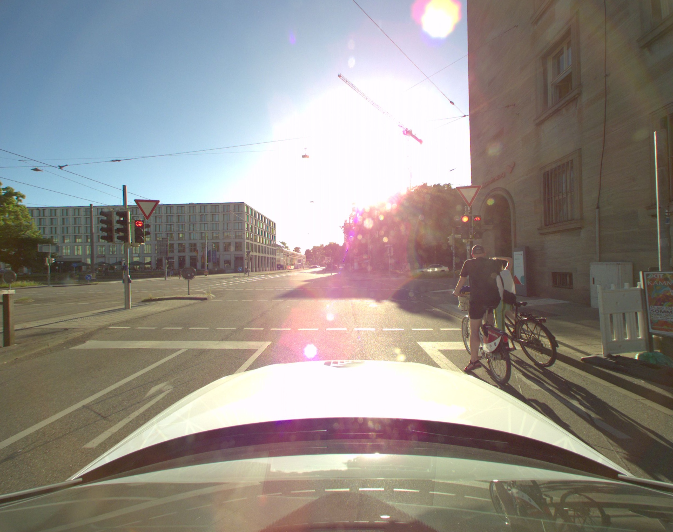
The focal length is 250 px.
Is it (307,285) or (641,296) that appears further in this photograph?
(307,285)

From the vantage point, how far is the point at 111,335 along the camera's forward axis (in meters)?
5.71

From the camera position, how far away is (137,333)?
598cm

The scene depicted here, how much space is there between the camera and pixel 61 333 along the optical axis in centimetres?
576

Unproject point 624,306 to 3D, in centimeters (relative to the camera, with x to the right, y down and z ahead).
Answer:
(416, 60, 369)

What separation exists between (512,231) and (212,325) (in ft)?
40.0

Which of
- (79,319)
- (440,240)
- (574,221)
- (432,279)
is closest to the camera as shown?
(79,319)

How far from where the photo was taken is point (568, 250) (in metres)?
8.32

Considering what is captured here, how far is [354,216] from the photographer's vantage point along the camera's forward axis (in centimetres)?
5137

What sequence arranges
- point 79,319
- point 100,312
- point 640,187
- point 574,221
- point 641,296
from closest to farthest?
1. point 641,296
2. point 640,187
3. point 79,319
4. point 574,221
5. point 100,312

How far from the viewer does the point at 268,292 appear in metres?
14.8

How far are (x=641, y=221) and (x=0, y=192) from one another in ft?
229

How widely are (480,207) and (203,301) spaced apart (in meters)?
14.6

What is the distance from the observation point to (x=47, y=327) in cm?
644

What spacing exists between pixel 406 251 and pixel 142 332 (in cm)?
4588

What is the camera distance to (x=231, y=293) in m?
14.7

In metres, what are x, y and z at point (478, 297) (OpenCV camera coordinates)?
(1.96, 0.46, 3.60)

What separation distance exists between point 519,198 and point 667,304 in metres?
8.40

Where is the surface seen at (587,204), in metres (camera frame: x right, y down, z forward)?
(7.48, -1.80, 7.64)

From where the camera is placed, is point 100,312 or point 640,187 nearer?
point 640,187

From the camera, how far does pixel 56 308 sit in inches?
406

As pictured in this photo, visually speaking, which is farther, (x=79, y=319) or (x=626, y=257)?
(x=79, y=319)

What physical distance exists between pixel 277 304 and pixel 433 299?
6835 millimetres
